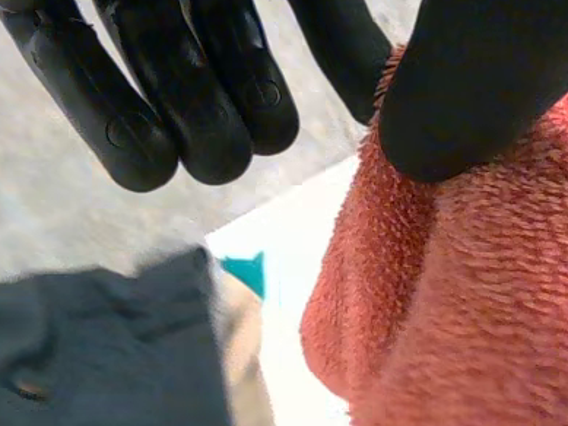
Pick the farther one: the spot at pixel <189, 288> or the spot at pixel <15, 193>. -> the spot at pixel <15, 193>
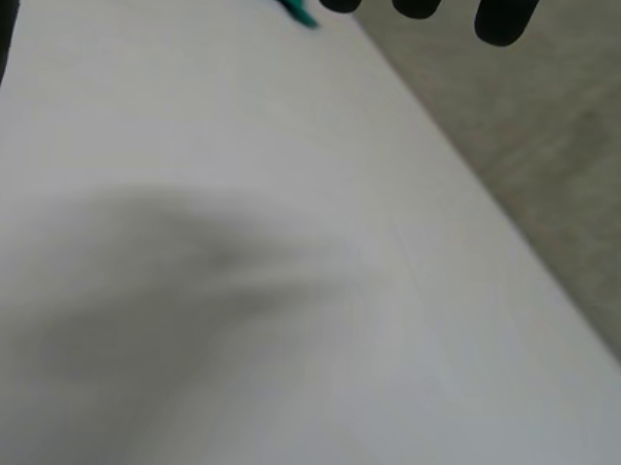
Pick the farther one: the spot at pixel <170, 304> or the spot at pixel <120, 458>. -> the spot at pixel <170, 304>
